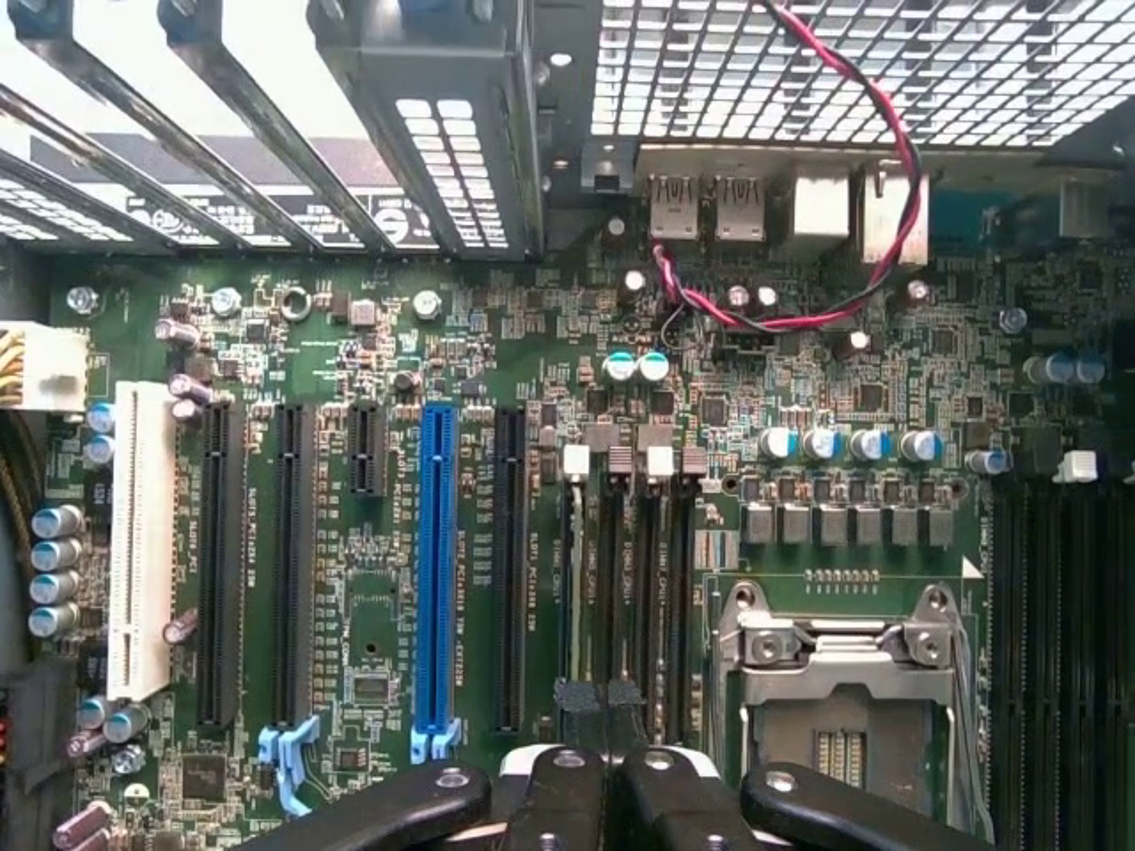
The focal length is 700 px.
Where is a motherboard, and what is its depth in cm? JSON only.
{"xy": [399, 504], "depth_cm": 20.3}
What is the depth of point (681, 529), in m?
0.201
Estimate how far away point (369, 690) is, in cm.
20.2
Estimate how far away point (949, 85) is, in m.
0.140
